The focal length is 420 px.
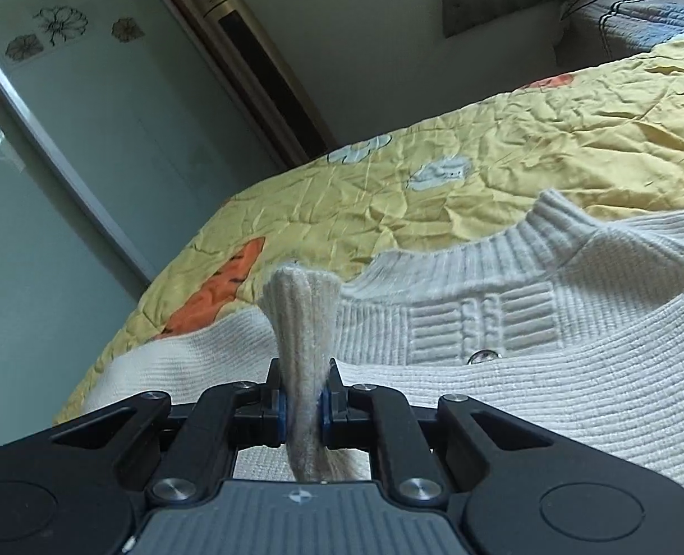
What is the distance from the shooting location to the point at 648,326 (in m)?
0.166

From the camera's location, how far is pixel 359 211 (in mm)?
433

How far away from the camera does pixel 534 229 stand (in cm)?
25.4

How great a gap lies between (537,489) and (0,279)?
897 millimetres

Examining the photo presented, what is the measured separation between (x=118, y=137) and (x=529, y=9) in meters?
1.227

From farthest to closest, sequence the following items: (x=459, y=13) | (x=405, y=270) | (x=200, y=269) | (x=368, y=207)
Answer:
1. (x=459, y=13)
2. (x=200, y=269)
3. (x=368, y=207)
4. (x=405, y=270)

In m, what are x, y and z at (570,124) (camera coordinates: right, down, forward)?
(0.233, -0.150, 0.354)

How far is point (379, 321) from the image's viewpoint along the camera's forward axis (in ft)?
0.894

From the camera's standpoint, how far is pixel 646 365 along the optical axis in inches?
6.05

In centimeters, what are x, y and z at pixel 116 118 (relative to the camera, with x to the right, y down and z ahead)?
(-57.2, -41.3, 90.6)

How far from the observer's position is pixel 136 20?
1000mm

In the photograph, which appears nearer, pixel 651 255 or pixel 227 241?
pixel 651 255

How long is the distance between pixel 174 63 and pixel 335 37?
52.5cm

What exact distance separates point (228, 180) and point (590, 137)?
3.648 feet

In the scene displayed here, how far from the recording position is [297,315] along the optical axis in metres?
0.103

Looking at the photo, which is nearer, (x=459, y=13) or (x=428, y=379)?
(x=428, y=379)

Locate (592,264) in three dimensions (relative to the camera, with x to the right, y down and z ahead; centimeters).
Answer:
(14.4, -0.7, 20.7)

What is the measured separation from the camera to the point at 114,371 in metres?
0.284

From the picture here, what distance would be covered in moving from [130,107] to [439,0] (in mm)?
955

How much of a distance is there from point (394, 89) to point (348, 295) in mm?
1146

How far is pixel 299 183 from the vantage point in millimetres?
599

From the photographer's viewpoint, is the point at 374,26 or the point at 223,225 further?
the point at 374,26

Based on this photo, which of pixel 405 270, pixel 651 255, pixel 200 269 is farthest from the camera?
pixel 200 269
